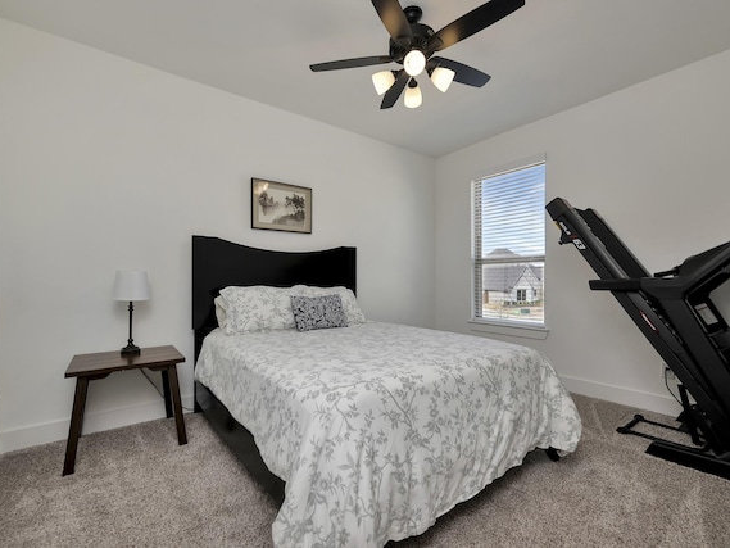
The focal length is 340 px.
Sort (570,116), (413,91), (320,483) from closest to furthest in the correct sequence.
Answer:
(320,483) → (413,91) → (570,116)

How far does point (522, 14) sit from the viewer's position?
6.84ft

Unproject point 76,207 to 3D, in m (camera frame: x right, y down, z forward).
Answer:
(-1.95, -0.45, 2.23)

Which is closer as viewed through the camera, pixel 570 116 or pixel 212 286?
pixel 212 286

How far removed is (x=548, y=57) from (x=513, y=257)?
1889 mm

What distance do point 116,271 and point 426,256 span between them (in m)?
3.31

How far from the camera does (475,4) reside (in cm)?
194

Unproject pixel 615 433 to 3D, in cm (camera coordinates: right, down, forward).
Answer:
(169, 108, 238)

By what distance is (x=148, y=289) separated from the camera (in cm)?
224

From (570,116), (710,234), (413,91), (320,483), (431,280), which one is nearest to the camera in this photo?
(320,483)

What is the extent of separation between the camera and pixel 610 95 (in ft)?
9.91

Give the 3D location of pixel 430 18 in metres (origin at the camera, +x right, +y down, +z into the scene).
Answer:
(0.38, -1.51, 2.04)

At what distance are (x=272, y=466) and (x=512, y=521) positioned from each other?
106 cm

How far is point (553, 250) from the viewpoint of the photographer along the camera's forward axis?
3389mm

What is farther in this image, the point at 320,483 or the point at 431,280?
the point at 431,280

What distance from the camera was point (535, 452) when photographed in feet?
6.87

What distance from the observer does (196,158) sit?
2719mm

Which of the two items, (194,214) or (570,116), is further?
(570,116)

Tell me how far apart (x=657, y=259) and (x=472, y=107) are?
1.98 meters

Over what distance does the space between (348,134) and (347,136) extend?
0.12 feet

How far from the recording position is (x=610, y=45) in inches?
93.8

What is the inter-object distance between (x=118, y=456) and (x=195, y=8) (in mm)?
2676

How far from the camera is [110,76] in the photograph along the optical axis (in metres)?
2.37
